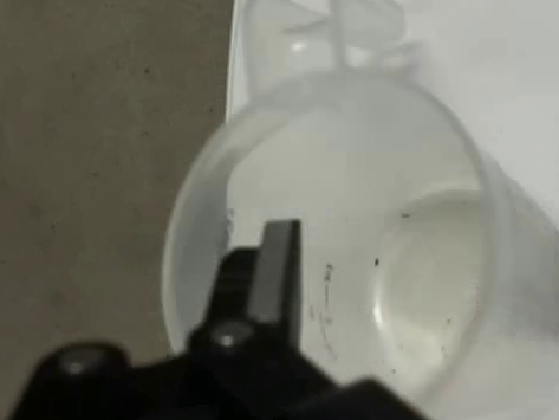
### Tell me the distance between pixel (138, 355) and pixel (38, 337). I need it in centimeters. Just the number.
15.9

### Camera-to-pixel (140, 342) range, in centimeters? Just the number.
116.2

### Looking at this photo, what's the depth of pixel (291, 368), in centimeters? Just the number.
11.2

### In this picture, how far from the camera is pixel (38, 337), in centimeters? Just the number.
122.7

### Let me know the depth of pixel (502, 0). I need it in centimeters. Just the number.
25.8

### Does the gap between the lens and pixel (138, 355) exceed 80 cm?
Yep

